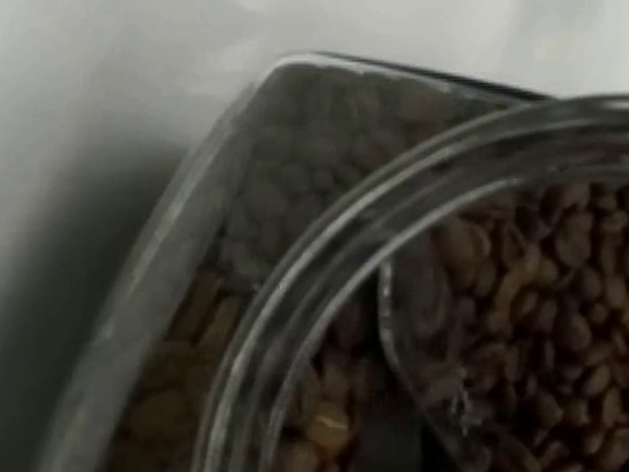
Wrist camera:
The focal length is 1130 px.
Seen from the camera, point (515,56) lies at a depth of 362 mm.
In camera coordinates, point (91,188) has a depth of 267 mm.
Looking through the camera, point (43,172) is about 260 mm away.
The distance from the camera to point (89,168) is 267 mm.
